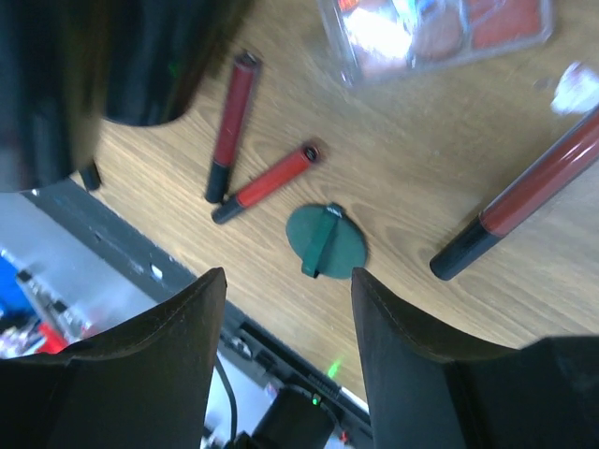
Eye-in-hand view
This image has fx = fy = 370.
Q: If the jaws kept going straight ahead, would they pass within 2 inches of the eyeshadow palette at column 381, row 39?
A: No.
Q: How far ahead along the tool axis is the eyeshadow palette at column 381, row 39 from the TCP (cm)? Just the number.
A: 5.9
